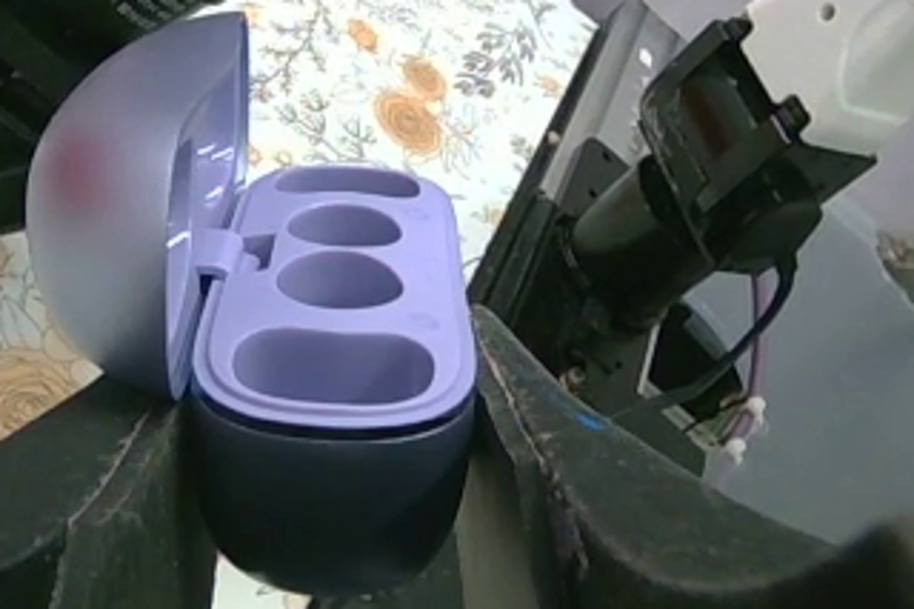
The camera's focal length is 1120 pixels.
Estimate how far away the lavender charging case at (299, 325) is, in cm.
10.9
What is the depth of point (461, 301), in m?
0.117
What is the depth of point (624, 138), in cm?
65.8
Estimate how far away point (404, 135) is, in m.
0.543
